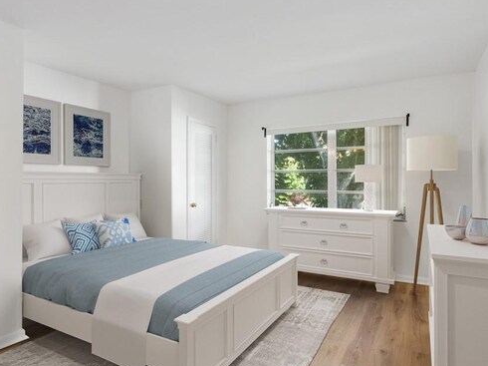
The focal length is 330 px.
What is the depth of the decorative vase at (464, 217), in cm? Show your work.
Opposite edges: (466, 205), (461, 226)
Physical size ~ 14.0 cm
Apparent size = sqrt((466 - 461)**2 + (226 - 205)**2) = 22 px
Depth = focal length * physical size / apparent size = 330 * 14.0 / 22 = 210.0 cm
